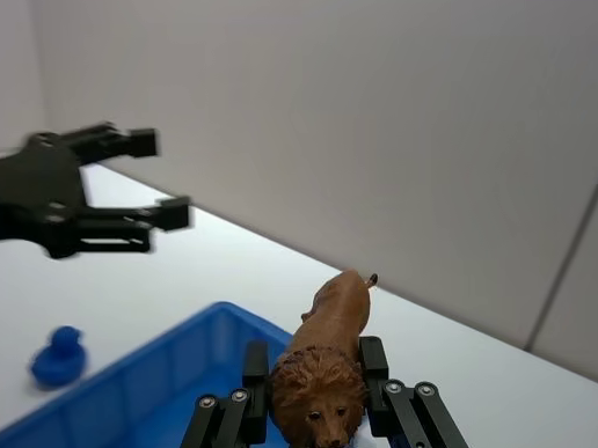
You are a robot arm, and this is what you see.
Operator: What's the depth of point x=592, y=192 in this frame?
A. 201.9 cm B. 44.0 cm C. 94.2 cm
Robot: B.
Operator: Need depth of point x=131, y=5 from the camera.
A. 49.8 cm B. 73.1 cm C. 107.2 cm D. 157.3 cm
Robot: B.
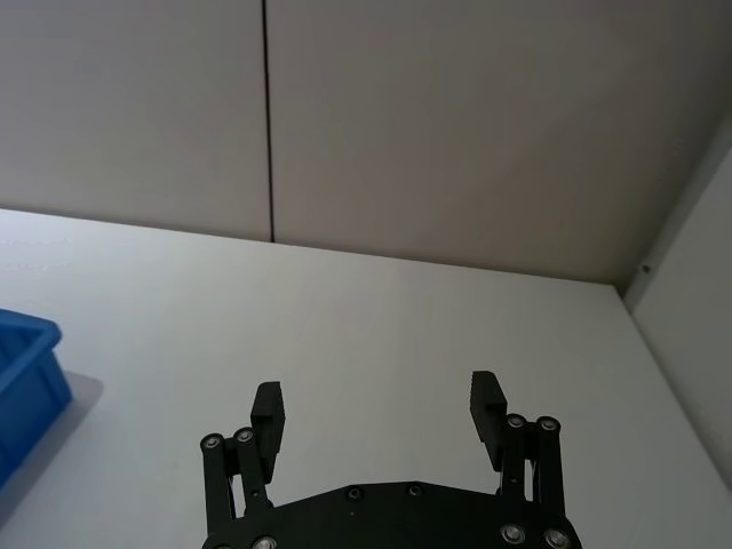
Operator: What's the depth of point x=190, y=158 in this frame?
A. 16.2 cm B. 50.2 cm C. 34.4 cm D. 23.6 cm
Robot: B.
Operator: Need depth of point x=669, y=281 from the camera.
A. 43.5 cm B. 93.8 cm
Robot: A.
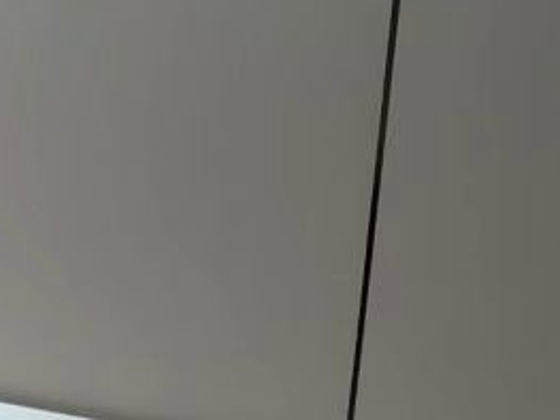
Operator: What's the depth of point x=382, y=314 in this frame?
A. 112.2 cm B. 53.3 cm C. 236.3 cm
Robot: B.
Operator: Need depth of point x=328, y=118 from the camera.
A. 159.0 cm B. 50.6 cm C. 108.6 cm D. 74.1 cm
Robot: B.
